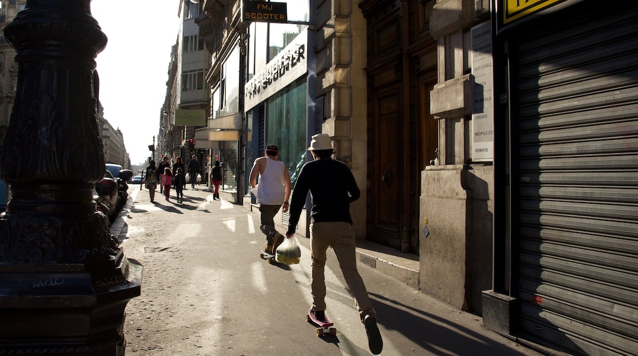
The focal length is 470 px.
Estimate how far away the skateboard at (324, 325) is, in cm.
407.4
